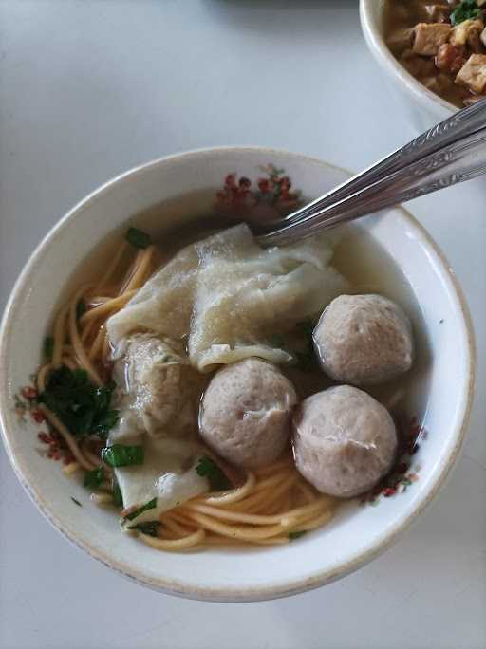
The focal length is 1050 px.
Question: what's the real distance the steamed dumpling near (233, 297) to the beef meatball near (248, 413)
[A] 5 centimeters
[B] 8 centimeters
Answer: A

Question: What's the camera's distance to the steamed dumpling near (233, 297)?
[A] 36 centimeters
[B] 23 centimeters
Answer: A

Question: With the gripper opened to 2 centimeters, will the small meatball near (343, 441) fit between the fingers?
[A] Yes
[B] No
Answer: B

